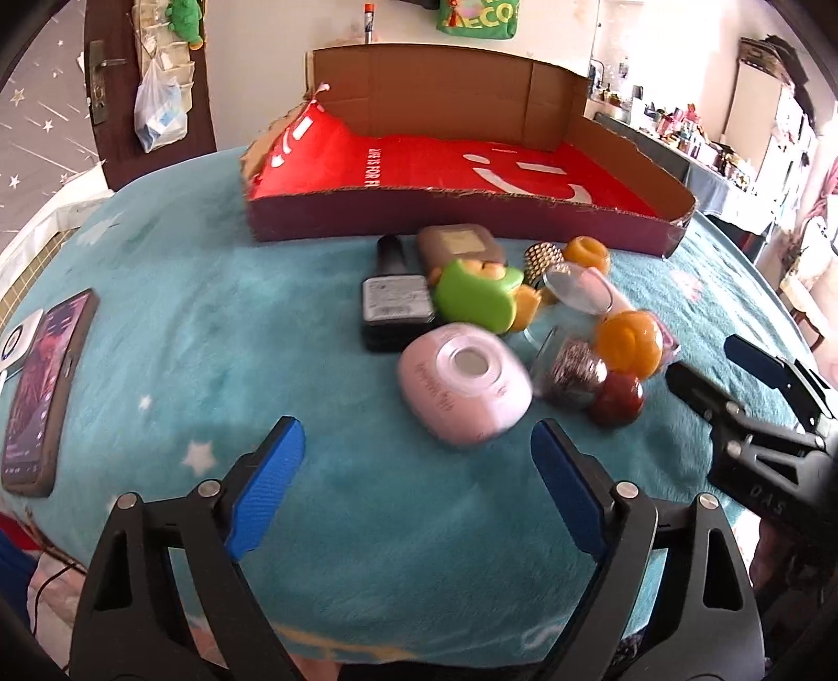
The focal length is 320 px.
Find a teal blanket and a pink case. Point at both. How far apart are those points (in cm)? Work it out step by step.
Teal blanket: at (403, 545), depth ~ 9.3 cm
Pink case: at (464, 407), depth ~ 10.9 cm
Offset in the image plane ~ 5.1 cm
Depth offset = 10.9 - 9.3 = 1.6 cm
Straight-line distance = sqrt(offset in the image plane**2 + depth offset**2) = sqrt(5.1**2 + 1.6**2) = 5.3 cm
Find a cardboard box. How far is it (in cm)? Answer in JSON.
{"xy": [443, 93], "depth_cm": 33.2}
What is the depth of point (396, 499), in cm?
10.4
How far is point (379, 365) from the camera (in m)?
0.143
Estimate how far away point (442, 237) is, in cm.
18.5
